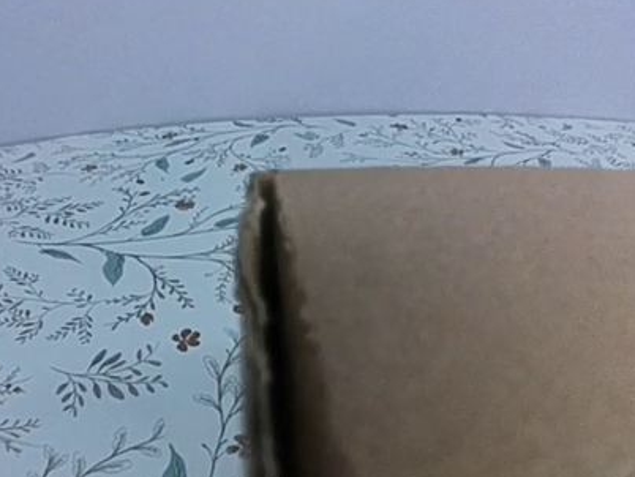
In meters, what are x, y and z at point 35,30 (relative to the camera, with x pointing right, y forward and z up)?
(-0.282, 0.470, 0.217)

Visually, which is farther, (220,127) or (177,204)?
(220,127)

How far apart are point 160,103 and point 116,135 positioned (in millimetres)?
57

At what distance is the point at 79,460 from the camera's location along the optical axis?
0.719 feet

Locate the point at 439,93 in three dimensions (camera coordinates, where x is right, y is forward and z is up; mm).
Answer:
(139, 589, 165)

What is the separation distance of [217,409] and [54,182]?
0.31m

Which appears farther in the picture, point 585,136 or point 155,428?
point 585,136

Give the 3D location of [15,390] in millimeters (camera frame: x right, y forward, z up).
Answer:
(-162, 250, -80)

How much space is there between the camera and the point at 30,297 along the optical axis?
1.034 feet

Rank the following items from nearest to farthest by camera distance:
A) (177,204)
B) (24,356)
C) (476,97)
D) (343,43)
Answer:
1. (24,356)
2. (177,204)
3. (343,43)
4. (476,97)

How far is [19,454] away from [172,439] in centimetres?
7.8

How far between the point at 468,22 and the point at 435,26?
0.04 metres

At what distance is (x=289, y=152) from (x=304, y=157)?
0.060 feet

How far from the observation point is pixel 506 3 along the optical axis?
1.774ft

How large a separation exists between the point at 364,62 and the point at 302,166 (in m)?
0.16

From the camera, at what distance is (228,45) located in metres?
0.52

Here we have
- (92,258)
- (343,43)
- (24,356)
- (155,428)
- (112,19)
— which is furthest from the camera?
(343,43)

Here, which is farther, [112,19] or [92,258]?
[112,19]

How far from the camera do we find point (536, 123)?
1.948 feet

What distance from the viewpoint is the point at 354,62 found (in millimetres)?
554

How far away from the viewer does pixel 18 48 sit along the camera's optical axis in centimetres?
47.4

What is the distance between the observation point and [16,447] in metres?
0.22

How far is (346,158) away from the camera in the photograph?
1.605ft
